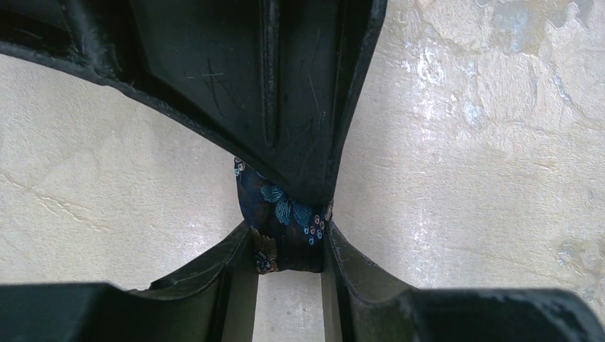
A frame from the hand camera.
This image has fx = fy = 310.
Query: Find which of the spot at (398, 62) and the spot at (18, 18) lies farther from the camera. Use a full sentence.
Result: Looking at the spot at (398, 62) and the spot at (18, 18), the one further back is the spot at (398, 62).
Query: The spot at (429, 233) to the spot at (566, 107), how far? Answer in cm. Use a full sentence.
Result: The distance of the spot at (429, 233) from the spot at (566, 107) is about 9.1 centimetres.
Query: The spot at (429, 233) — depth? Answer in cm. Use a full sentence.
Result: Along the camera's viewing axis, the spot at (429, 233) is 15.8 centimetres out.
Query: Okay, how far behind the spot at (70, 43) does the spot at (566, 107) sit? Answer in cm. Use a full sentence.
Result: Relative to the spot at (70, 43), the spot at (566, 107) is further back by 8.6 centimetres.
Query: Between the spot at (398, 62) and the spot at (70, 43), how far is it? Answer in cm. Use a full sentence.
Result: In the real scene, the spot at (70, 43) and the spot at (398, 62) are separated by 13.0 centimetres, point to point.
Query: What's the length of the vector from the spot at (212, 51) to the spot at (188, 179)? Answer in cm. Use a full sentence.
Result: Measured in 3D, the distance from the spot at (212, 51) to the spot at (188, 179) is 9.4 centimetres.
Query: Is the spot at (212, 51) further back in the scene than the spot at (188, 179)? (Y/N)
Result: N
